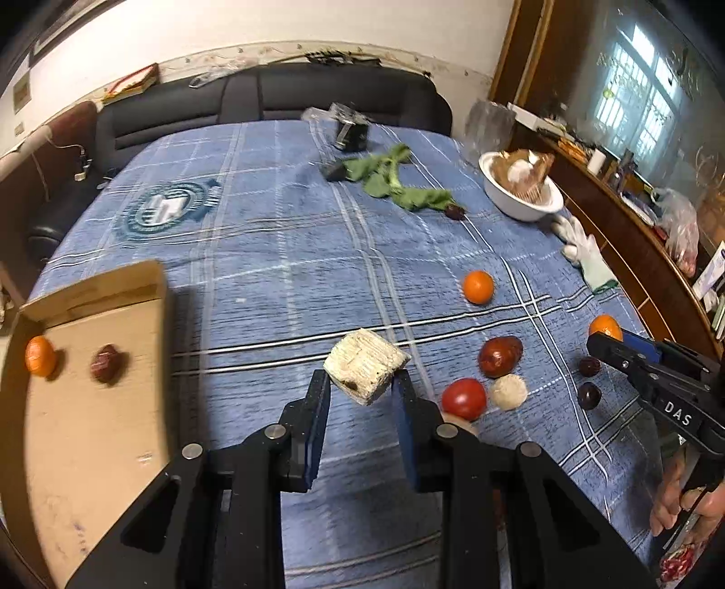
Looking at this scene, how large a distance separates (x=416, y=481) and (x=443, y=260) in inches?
9.54

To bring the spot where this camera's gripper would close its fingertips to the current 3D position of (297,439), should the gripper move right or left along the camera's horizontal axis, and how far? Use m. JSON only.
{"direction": "left", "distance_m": 0.019}

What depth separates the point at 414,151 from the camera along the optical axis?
1.520 ft

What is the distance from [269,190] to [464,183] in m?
0.304

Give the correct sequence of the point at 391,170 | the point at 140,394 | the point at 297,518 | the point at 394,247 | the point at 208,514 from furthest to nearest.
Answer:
the point at 391,170 > the point at 394,247 > the point at 140,394 > the point at 297,518 > the point at 208,514

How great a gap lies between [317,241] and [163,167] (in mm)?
346

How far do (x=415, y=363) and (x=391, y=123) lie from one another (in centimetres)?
125.1

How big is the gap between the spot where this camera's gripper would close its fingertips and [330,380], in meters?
0.018

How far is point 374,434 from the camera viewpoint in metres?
0.165

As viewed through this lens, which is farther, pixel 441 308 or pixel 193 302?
pixel 441 308

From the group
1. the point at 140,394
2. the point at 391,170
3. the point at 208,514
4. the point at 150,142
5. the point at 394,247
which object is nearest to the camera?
the point at 208,514

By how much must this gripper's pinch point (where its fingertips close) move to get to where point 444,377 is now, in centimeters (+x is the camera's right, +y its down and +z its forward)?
(6.3, 1.9, 6.6)

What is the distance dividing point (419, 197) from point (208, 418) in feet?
1.064

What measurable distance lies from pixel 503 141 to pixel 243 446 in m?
0.569

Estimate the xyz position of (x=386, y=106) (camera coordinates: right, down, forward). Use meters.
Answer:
(0.114, -0.902, 1.028)

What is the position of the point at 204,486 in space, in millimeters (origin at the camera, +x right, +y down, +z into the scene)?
(-43, 49, 55)

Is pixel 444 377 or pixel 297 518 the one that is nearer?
pixel 297 518

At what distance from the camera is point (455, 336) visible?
0.223 metres

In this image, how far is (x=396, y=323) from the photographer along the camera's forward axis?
8.72 inches

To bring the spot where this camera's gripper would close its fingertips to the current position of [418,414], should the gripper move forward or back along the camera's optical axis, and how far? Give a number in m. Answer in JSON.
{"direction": "back", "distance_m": 0.042}

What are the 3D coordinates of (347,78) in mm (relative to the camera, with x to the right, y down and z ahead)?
(-61, -1000, 928)

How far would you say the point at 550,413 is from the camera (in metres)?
0.183

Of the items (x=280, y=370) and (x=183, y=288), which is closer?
(x=280, y=370)

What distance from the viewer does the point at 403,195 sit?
1.064 feet

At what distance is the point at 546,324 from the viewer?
246 millimetres

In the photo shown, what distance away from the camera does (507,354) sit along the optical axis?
0.611 ft

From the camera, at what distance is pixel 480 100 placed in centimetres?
37.5
